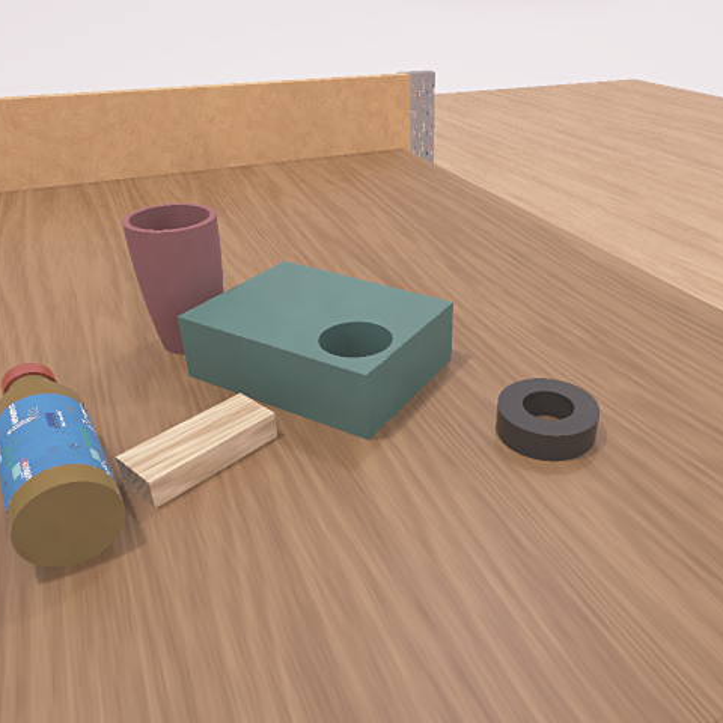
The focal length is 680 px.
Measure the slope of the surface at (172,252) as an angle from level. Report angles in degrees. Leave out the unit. 89
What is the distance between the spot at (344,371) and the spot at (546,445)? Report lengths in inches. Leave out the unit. 5.0
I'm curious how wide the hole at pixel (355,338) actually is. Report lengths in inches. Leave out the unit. 1.9
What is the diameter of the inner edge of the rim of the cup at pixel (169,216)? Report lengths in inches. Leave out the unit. 2.1
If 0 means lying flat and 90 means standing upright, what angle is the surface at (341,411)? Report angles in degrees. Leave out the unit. 90
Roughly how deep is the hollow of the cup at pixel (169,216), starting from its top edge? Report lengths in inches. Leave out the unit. 3.6
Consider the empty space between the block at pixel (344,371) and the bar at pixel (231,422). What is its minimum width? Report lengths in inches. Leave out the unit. 0.7
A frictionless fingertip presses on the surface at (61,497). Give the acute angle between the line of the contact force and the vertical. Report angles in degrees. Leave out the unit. 90
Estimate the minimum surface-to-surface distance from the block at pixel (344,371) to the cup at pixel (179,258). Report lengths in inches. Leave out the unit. 0.3
